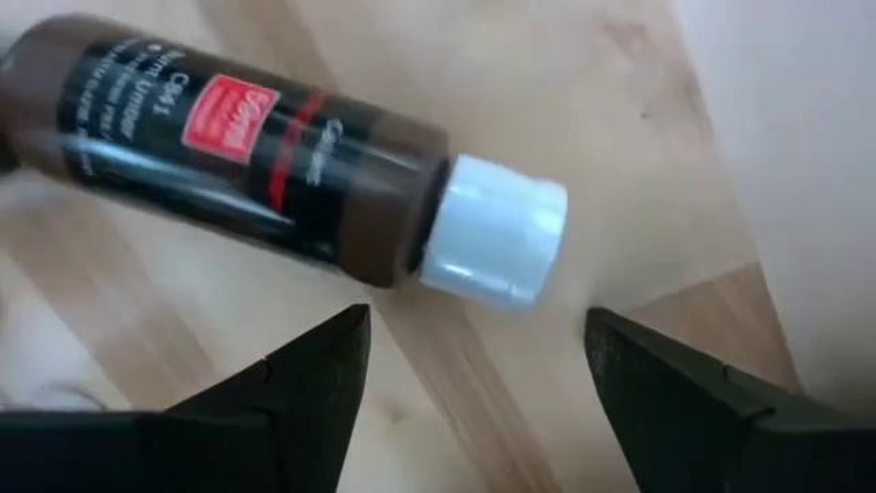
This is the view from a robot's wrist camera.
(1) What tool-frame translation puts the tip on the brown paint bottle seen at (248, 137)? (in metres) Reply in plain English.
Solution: Shift 0.045 meters to the left, 0.047 meters up and 0.015 meters back.
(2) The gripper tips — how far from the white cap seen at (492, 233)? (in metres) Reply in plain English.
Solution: 0.034 meters in a straight line.
